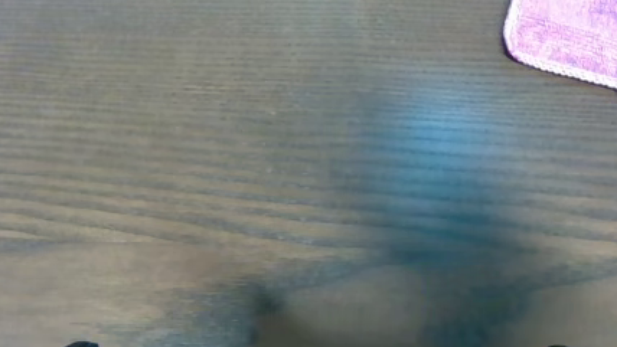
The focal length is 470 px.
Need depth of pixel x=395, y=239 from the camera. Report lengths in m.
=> 0.185 meters
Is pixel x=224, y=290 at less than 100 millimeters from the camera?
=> no
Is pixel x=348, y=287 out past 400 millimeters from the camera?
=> no
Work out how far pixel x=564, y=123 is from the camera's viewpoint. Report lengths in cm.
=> 20.6 centimeters
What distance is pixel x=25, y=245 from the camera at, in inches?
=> 7.8 inches
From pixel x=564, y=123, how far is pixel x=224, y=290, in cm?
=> 16.3 centimeters
